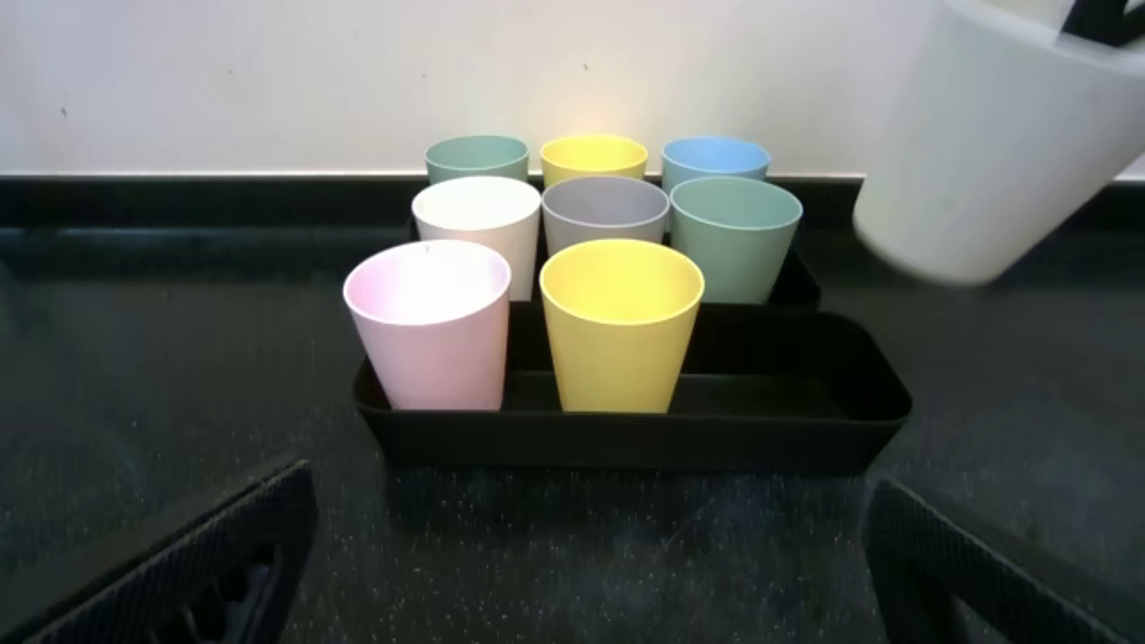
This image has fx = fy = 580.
Edge to edge, the pink cup near (426,288) spans 6.8 centimetres.
In reality, the yellow cup near (621,285) is 6.4 centimetres wide.
Measured in 3D, the distance from the pink cup near (426,288) to the yellow cup near (621,285) is 10.3 centimetres.
From the lens, the yellow cup near (621,285) is about 30.7 centimetres away.
